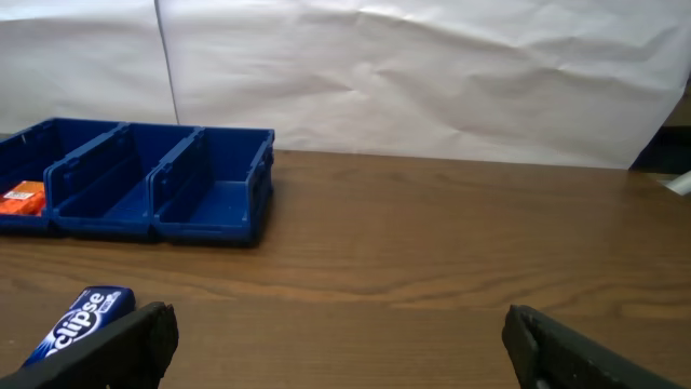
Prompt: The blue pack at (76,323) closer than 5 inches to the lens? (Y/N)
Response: N.

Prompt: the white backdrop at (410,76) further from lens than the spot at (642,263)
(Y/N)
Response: Y.

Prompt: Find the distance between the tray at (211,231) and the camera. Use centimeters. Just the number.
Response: 35.5

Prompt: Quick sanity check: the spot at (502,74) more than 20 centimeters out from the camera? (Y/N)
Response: Y.

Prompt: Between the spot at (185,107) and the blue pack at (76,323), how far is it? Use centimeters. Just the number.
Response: 39.2

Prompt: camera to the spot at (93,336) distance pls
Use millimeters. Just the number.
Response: 72

